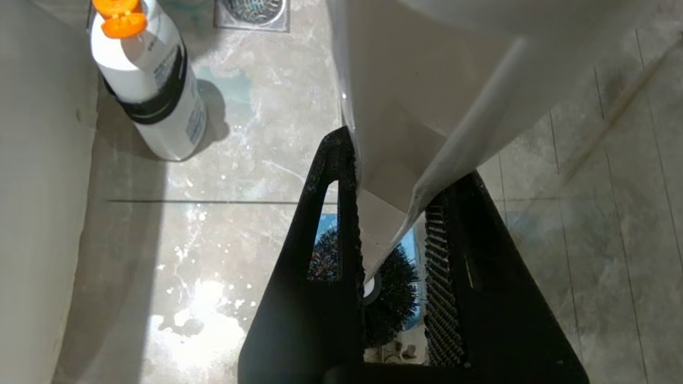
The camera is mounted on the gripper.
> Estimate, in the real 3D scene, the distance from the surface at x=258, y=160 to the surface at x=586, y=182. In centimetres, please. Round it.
44 cm
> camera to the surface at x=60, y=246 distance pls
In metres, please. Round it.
0.49 m
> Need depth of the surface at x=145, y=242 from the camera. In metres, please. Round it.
0.55 m
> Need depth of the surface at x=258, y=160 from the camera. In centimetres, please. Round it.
59 cm
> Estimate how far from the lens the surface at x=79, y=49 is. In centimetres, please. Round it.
52 cm
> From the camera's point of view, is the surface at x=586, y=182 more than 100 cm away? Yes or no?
no
